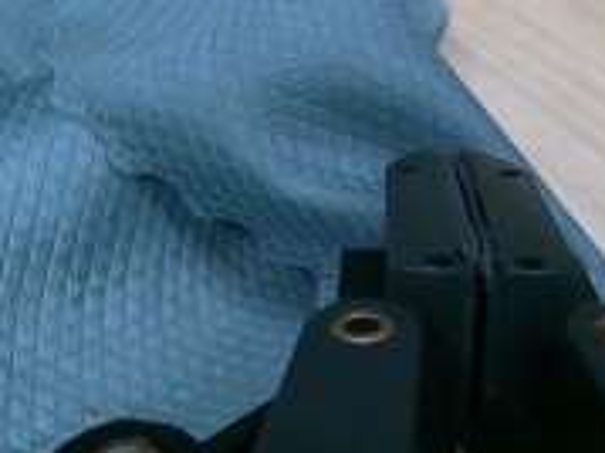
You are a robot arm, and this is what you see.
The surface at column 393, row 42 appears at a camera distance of 117 mm.
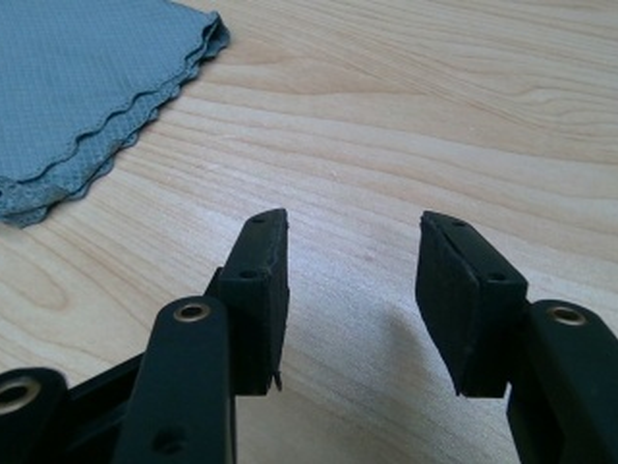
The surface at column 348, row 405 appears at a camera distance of 106 mm.
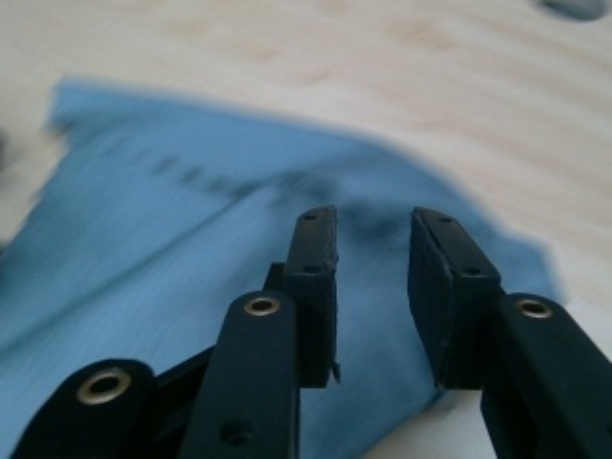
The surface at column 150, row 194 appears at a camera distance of 184 mm.
